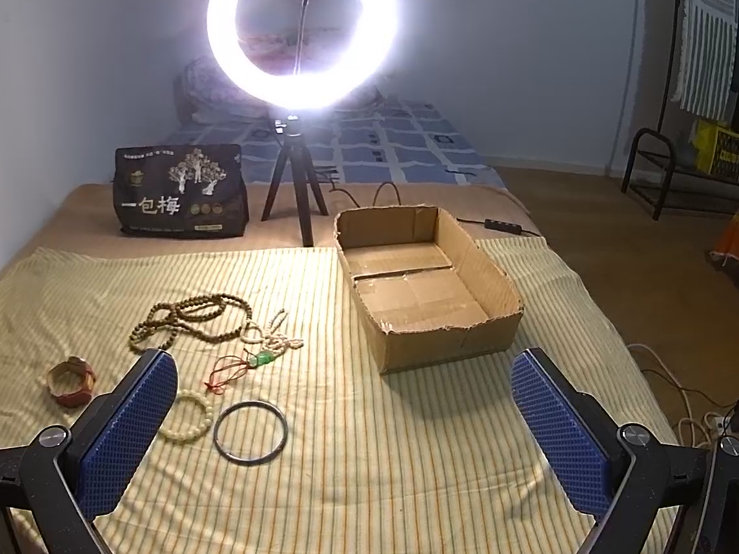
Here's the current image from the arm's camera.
1. For a person standing where the camera is and facing the same way, which hand, left or right, is farther from the black printed bag @ (167, 189)?
right
2. Which way should the camera pan to bring the black printed bag @ (167, 189) to the middle of the frame: right or left?
left
